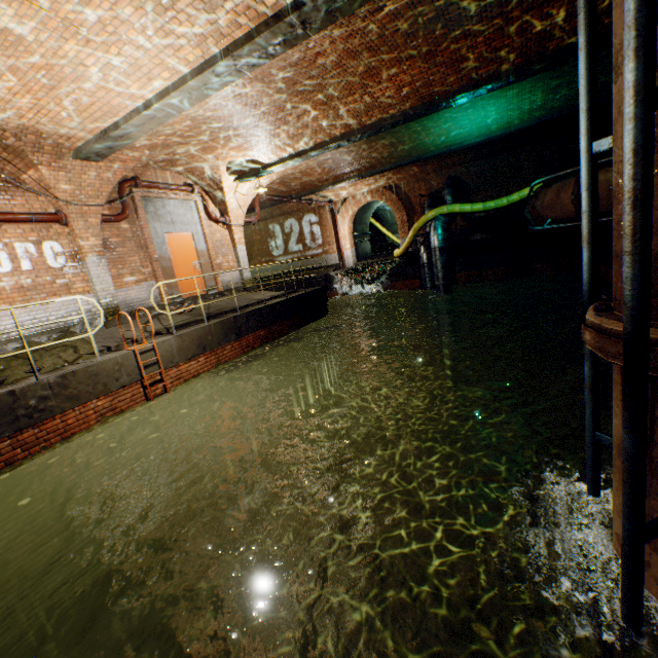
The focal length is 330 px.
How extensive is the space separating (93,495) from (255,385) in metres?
4.81

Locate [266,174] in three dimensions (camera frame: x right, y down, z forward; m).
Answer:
(-2.13, -5.31, 11.29)

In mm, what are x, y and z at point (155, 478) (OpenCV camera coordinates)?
(-3914, 3380, 7434)

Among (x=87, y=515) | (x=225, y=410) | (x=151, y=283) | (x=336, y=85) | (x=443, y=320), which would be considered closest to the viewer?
(x=87, y=515)

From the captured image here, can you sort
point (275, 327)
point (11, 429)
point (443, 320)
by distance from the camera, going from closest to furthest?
point (11, 429), point (275, 327), point (443, 320)

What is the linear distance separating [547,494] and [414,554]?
17.4 feet

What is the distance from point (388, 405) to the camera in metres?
13.7

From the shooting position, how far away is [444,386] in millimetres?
14695

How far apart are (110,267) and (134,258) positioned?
29.4 inches

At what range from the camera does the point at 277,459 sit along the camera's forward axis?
10.3 metres

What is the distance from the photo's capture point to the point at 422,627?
5.67m

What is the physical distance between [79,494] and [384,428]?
8.90m

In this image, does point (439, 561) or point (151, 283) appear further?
point (151, 283)

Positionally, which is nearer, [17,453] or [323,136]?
[17,453]

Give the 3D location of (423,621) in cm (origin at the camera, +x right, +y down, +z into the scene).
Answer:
(164, 510, 574)

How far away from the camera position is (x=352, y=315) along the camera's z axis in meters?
19.4

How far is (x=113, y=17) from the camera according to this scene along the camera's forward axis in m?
4.31

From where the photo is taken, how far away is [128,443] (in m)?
6.96

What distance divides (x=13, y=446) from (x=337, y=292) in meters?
15.7

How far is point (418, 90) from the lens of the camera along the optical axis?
25.4 feet

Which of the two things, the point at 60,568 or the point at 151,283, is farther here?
the point at 151,283

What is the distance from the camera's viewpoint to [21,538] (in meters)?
5.43

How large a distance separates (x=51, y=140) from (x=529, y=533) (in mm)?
12908
